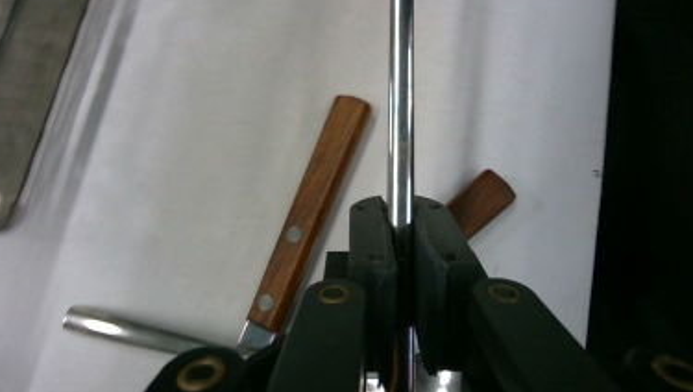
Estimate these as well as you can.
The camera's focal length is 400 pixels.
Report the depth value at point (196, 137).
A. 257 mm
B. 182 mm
B
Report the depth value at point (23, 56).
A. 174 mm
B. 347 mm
A
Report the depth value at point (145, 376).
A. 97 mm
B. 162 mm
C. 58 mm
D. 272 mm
B
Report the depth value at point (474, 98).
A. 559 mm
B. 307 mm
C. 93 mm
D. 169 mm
D
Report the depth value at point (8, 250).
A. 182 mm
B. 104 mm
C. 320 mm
A
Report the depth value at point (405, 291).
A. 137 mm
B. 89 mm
B
